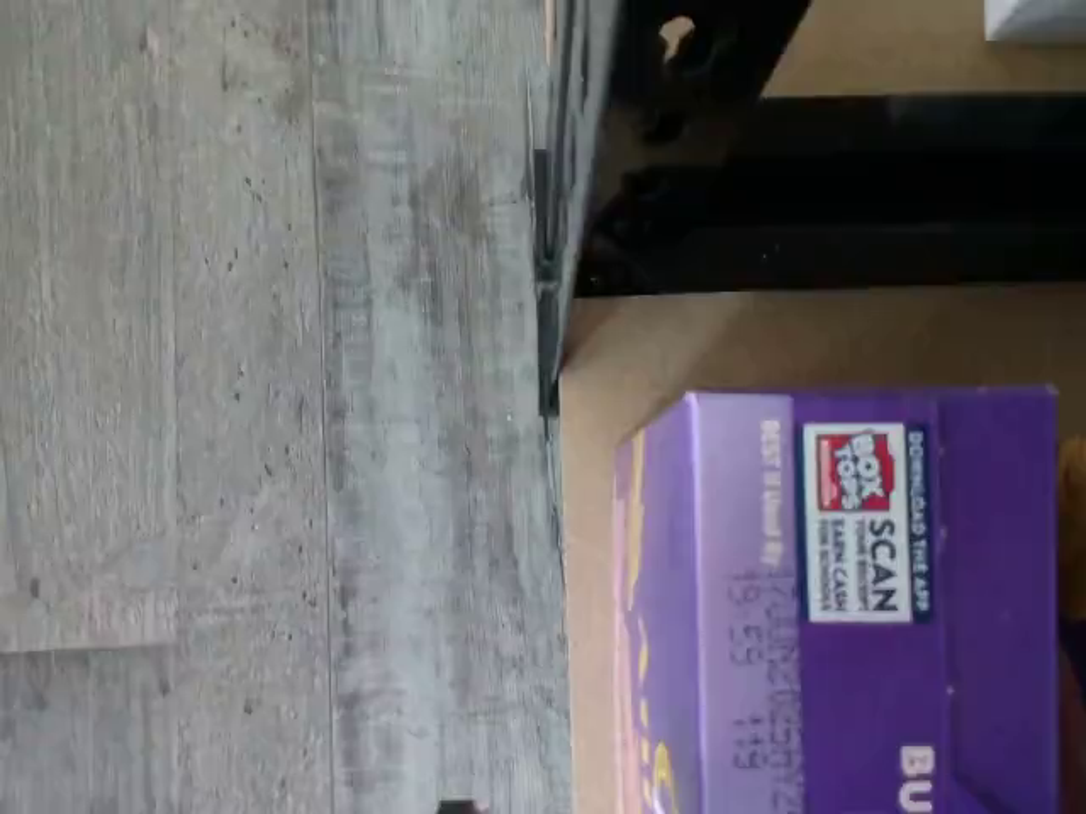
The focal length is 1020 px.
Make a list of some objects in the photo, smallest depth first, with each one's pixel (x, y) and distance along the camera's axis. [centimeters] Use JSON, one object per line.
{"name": "purple cardboard box", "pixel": [842, 602], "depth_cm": 12.7}
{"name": "black metal shelf frame", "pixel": [662, 168], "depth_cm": 23.6}

